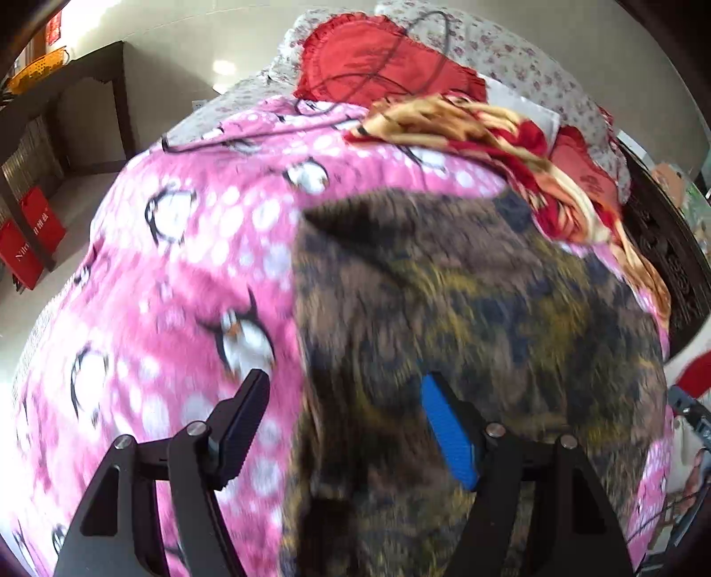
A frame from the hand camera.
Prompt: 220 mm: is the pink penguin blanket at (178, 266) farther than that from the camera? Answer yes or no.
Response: No

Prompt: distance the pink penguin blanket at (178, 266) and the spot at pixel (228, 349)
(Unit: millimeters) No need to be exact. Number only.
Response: 73

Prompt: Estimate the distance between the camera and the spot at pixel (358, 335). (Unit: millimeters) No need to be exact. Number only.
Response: 127

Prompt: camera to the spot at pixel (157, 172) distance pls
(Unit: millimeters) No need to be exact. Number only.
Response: 172

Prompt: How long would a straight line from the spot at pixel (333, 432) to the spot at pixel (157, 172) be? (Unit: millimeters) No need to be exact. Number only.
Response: 237

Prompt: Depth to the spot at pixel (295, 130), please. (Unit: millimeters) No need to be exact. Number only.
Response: 276

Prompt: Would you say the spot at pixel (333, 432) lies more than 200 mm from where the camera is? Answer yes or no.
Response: No

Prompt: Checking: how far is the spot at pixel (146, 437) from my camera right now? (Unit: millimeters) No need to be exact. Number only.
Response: 102

